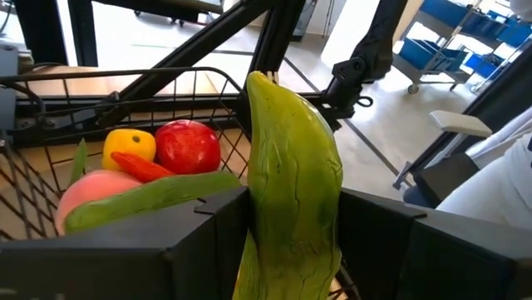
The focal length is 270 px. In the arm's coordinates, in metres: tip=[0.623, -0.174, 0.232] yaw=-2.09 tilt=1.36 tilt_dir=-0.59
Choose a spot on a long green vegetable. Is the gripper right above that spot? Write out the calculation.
Long green vegetable: pixel (290, 167)
Where the gripper would land: (293, 200)
Gap right in the picture: about -0.009 m
Gap up in the picture: about -0.005 m (measured parallel to the ground, though from here the point appears above the landing spot)
Picture right, in the arm's axes = (cos(yaw), sin(yaw)) = (cos(-2.09), sin(-2.09)) = (-0.496, -0.868)
Picture up, in the arm's axes = (-sin(yaw), cos(yaw)) = (0.868, -0.496)
Move = gap right * picture right + gap up * picture up = -0.009 * (-0.496, -0.868) + (-0.005) * (0.868, -0.496) = (0.000, 0.010) m
Goal = tip + move = (0.623, -0.174) + (0.000, 0.010) = (0.623, -0.164) m
Distance to move = sqrt(0.000^2 + 0.010^2) = 0.010 m
Lined up (within 0.02 m)? 0.010 < 0.02, so yes
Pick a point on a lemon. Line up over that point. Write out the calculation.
Lemon: pixel (129, 143)
Where the gripper would land: (293, 200)
Gap right in the picture: about -0.121 m
Gap up in the picture: about 0.142 m
Picture right, in the arm's axes = (cos(yaw), sin(yaw)) = (cos(-2.09), sin(-2.09)) = (-0.496, -0.868)
Picture up, in the arm's axes = (-sin(yaw), cos(yaw)) = (0.868, -0.496)
Move = gap right * picture right + gap up * picture up = -0.121 * (-0.496, -0.868) + 0.142 * (0.868, -0.496) = (0.183, 0.035) m
Goal = tip + move = (0.623, -0.174) + (0.183, 0.035) = (0.806, -0.139) m
Distance to move = sqrt(0.183^2 + 0.035^2) = 0.186 m
Lined up before moving (within 0.02 m)? 0.186 >= 0.02, so no
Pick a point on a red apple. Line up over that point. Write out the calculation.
Red apple: pixel (187, 146)
Where the gripper would land: (293, 200)
Gap right in the picture: about -0.070 m
Gap up in the picture: about 0.164 m
Picture right, in the arm's axes = (cos(yaw), sin(yaw)) = (cos(-2.09), sin(-2.09)) = (-0.496, -0.868)
Picture up, in the arm's axes = (-sin(yaw), cos(yaw)) = (0.868, -0.496)
Move = gap right * picture right + gap up * picture up = -0.070 * (-0.496, -0.868) + 0.164 * (0.868, -0.496) = (0.177, -0.021) m
Goal = tip + move = (0.623, -0.174) + (0.177, -0.021) = (0.800, -0.195) m
Distance to move = sqrt(0.177^2 + (-0.021)^2) = 0.178 m
Lined up before moving (within 0.02 m)? 0.178 >= 0.02, so no
